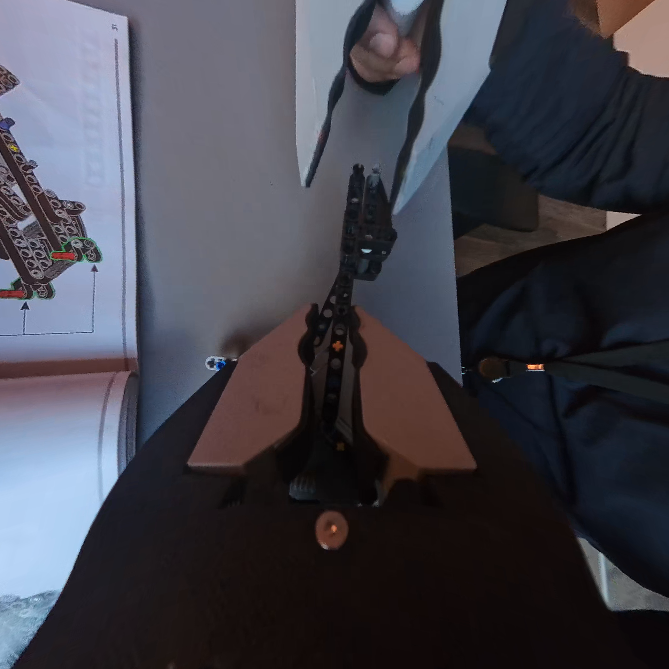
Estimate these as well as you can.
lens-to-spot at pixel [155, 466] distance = 6.4 centimeters
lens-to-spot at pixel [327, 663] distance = 3.7 centimeters
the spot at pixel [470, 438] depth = 7.0 centimeters
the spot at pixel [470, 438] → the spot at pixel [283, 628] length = 5.4 centimeters
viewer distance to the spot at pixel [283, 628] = 4.0 centimeters
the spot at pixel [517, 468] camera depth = 6.4 centimeters
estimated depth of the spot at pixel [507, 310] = 33.5 centimeters
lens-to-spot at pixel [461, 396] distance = 8.2 centimeters
